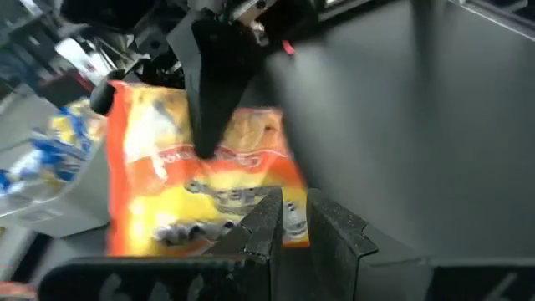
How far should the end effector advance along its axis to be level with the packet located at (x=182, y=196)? About 2.3 cm.
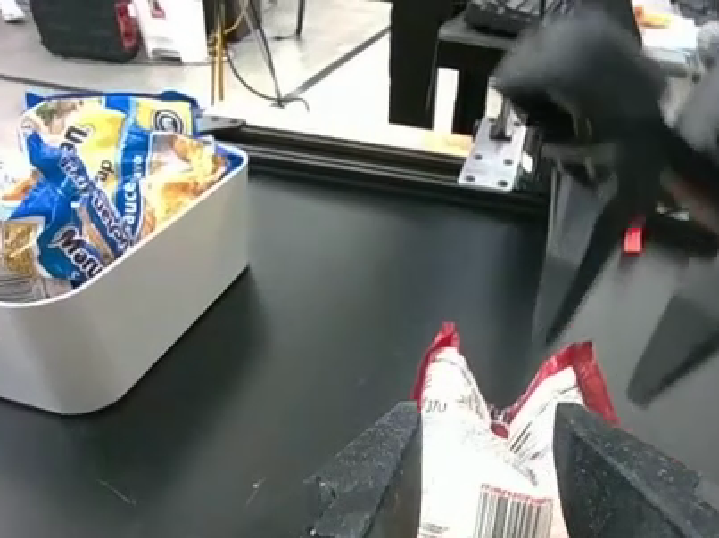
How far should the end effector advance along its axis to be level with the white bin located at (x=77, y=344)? About 16.1 cm.
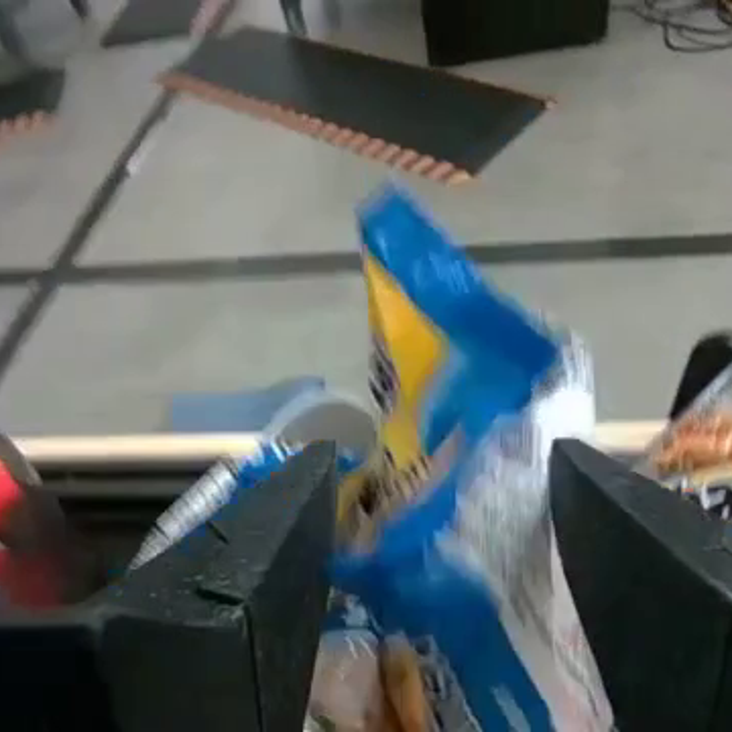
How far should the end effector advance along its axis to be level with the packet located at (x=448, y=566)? About 0.6 cm.
